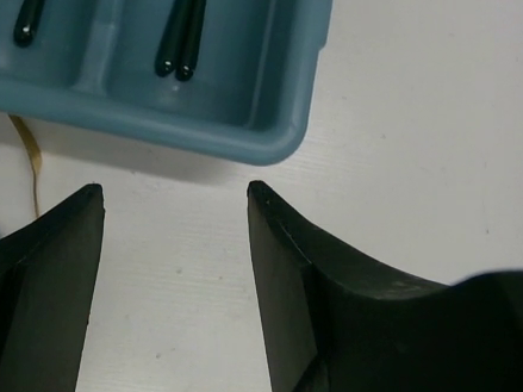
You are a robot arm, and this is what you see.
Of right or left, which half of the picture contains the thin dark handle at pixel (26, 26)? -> left
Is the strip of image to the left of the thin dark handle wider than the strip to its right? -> no
